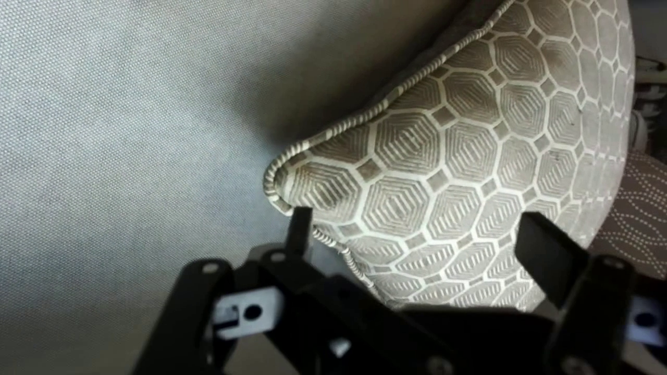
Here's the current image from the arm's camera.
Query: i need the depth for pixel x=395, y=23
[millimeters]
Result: 340 millimeters, roughly.
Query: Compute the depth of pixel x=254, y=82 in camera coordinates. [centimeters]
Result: Estimated at 25.7 centimeters.
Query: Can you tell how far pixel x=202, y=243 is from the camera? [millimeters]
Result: 265 millimeters, roughly.
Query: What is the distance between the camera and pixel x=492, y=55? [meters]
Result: It's roughly 0.269 meters from the lens.
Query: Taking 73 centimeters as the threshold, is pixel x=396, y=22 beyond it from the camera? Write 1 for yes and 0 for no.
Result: 0
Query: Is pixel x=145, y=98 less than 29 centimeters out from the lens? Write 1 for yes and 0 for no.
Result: 1
